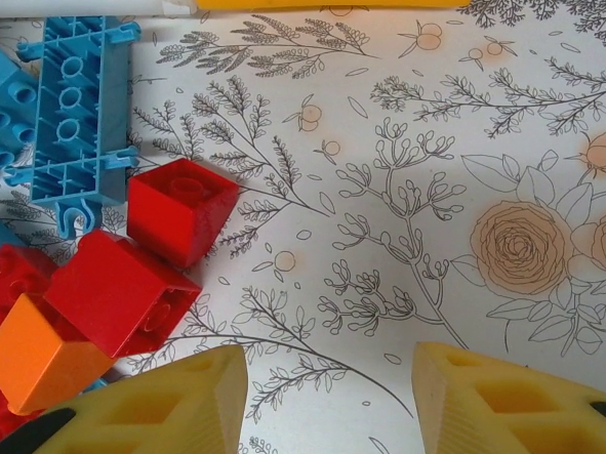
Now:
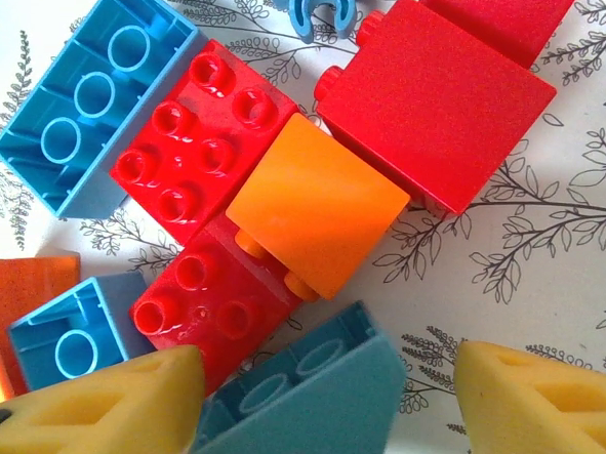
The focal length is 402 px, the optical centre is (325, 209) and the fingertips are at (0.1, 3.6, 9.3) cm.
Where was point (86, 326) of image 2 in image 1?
out of view
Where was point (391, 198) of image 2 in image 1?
[70, 355]
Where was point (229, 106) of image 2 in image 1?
[8, 288]
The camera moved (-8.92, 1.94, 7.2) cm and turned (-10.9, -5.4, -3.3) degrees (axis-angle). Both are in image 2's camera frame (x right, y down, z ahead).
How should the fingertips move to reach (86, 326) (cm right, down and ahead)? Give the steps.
Match in image 1: out of view, so can't triangulate
Estimated depth ~ 10.9 cm
Right of the camera = (x - centre x) * depth / focal length = (86 - 325) * 10.9 / 402 = -6.5 cm
Down from the camera = (y - centre y) * depth / focal length = (326 - 209) * 10.9 / 402 = 3.2 cm
Offset = (right, down, depth) - fingertips = (-6.5, 3.2, 10.9) - (0.1, 3.6, 9.3) = (-6.6, -0.4, 1.6) cm
Would the fingertips close on that exact spot? no
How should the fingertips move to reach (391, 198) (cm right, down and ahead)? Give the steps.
Match in image 1: (70, 355)
Lens distortion: small
Without the rotation = (70, 355) rotated by (10.9, 5.4, 3.3) degrees = (125, 256)
Shift in x = 125 - 391 = -266 px
Pixels from centre = 125 - 325 = -200 px
Depth = (focal length * move right - pixels from centre * move ahead) / shift = (402 * (-8.92) - (-200) * 7.2) / (-266) = (-3585.84 - (-1440)) / (-266) = -2145.84 / (-266) = 8.1 cm
Right of the camera = (x - centre x) * depth / focal length = (391 - 325) * 8.1 / 402 = 1.3 cm
Down from the camera = (y - centre y) * depth / focal length = (198 - 209) * 8.1 / 402 = -0.2 cm
Offset = (right, down, depth) - fingertips = (1.3, -0.2, 8.1) - (0.1, 3.6, 9.3) = (1.2, -3.8, -1.2) cm
Would the fingertips close on that exact spot? no
